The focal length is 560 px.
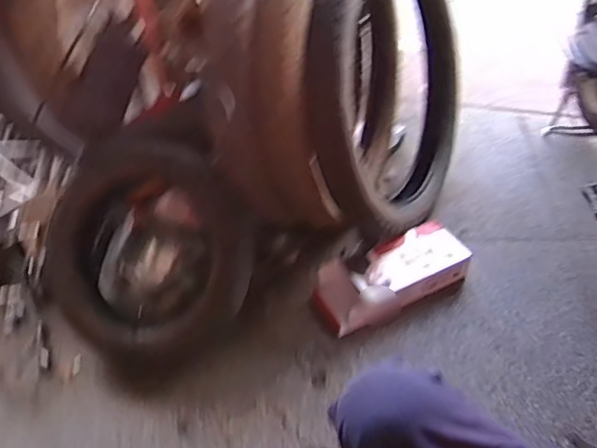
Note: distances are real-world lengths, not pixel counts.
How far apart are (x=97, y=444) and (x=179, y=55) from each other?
74.7cm

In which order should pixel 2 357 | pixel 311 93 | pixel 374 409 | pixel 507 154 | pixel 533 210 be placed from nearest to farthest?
pixel 374 409
pixel 311 93
pixel 2 357
pixel 533 210
pixel 507 154

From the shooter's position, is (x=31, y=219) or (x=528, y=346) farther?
(x=31, y=219)

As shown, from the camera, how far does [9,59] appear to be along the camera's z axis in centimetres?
93.9

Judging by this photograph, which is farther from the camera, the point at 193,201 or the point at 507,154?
the point at 507,154

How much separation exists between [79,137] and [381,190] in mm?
691

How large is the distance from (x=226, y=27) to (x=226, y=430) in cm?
63.5

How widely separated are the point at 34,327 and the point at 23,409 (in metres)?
0.17

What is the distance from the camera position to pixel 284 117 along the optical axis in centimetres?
91.2

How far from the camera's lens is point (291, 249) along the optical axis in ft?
4.11

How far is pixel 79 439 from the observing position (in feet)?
2.93

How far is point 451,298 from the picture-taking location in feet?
3.63

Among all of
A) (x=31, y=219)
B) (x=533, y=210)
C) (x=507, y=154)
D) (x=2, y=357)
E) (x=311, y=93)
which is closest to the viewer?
(x=311, y=93)

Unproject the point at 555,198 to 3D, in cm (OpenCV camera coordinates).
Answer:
(61.0, -6.2, 133.7)

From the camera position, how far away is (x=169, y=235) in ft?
3.77

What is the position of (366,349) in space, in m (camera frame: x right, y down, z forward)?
(0.121, 0.225, 1.003)

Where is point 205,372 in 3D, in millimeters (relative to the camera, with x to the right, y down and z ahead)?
(-158, 252, 954)

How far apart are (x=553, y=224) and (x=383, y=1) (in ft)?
2.04

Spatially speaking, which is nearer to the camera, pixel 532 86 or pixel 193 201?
pixel 193 201

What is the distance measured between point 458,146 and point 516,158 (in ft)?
0.53

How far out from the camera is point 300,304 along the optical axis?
3.589ft

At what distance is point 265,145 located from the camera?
936 mm

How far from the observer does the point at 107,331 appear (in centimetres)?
94.2
